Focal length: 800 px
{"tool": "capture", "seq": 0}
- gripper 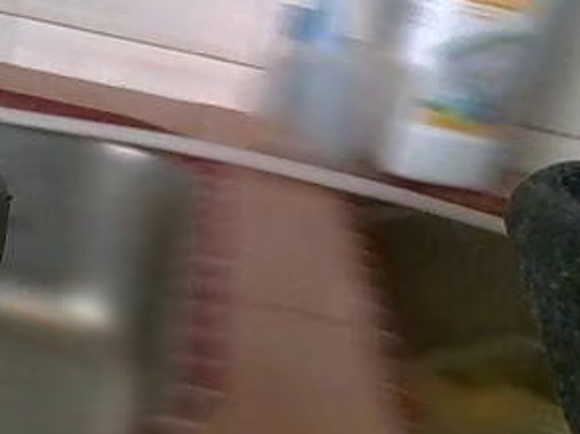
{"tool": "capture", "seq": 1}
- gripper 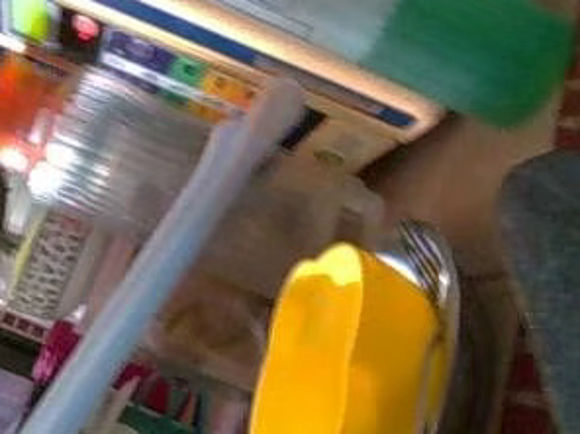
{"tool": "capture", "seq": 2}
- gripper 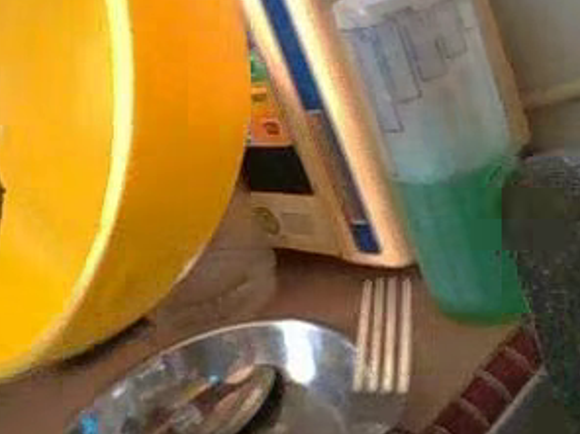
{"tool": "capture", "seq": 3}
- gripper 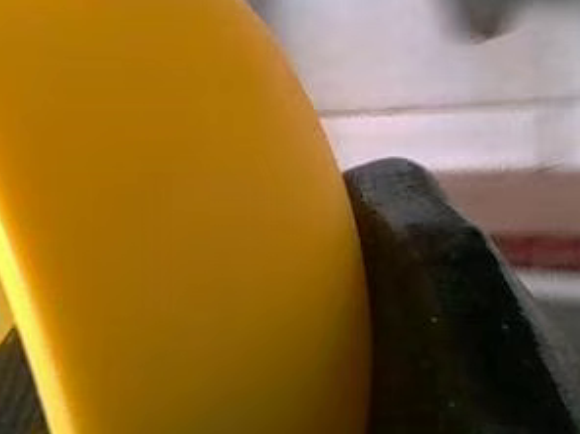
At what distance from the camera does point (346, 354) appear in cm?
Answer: 7.1
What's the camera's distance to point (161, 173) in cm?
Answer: 6.1
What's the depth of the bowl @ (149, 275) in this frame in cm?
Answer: 5.9
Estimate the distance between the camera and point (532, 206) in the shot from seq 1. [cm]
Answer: 9.5
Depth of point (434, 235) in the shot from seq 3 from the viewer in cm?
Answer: 7.5
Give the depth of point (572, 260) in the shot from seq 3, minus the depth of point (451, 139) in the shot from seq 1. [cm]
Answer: -6.1
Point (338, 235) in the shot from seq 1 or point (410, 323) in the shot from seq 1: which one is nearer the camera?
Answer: point (410, 323) in the shot from seq 1
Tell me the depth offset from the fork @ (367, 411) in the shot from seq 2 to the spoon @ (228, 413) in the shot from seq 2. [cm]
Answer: 6.9
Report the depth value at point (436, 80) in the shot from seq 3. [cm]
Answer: 41.7
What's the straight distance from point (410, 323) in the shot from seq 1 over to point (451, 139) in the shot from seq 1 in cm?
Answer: 13.5
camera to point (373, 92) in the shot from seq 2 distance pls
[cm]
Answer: 37.1
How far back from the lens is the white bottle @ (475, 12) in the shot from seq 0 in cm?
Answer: 48.8
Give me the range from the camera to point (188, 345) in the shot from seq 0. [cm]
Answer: 30.3
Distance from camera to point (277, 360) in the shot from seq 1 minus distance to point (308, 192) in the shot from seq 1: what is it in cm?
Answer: -10.5
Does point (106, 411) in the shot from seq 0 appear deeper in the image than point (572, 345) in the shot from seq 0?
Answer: yes
